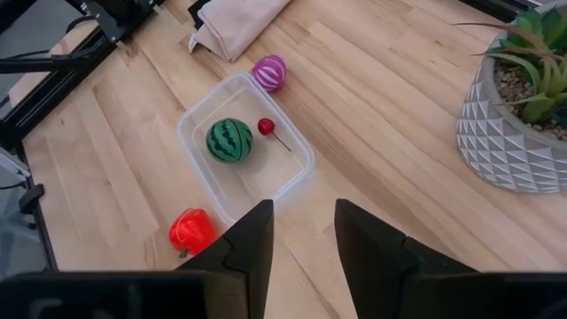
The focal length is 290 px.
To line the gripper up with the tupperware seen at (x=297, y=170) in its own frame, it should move 0.3 inches to the right and 3.5 inches down.
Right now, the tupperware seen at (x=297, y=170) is 10.8 inches from the gripper tips.
